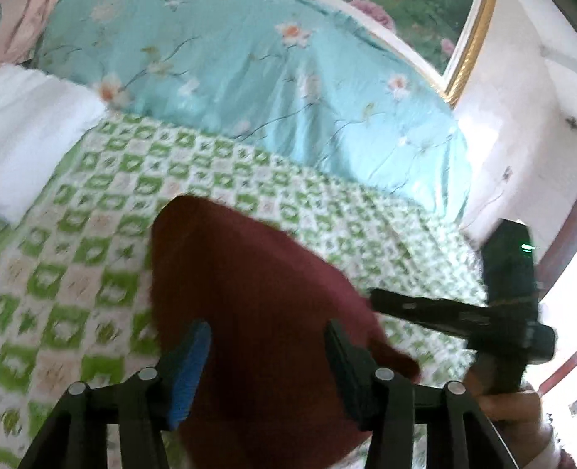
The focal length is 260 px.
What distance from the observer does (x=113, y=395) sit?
2.21 inches

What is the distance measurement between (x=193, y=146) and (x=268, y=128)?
0.165 meters

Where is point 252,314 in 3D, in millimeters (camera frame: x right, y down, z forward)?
(-23, 52, 161)

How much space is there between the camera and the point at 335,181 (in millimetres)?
606

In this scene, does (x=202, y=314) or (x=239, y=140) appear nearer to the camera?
(x=202, y=314)

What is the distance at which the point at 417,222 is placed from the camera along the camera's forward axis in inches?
27.33

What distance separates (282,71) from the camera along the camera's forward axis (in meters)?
0.447

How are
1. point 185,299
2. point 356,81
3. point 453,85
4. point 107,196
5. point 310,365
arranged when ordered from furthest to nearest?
point 453,85 → point 356,81 → point 107,196 → point 185,299 → point 310,365

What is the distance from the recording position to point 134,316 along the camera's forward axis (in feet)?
0.620

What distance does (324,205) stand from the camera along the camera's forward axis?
53.3cm

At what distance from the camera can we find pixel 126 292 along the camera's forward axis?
20.3 cm

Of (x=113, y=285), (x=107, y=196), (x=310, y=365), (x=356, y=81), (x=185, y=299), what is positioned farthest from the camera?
(x=356, y=81)

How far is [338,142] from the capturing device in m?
0.578

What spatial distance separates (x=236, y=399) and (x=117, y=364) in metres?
0.106

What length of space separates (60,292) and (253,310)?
0.594 feet

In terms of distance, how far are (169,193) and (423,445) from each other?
47.7 cm

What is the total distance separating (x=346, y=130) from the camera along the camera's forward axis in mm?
570

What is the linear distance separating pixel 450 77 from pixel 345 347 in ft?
3.623

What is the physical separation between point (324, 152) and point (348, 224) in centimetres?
18.7

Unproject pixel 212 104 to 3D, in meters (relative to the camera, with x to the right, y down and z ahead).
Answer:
(-0.147, -0.268, 0.462)

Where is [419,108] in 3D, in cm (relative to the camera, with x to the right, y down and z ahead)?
(39.0, -37.7, 62.5)

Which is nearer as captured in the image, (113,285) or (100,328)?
(100,328)

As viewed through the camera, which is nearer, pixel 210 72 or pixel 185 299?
pixel 185 299
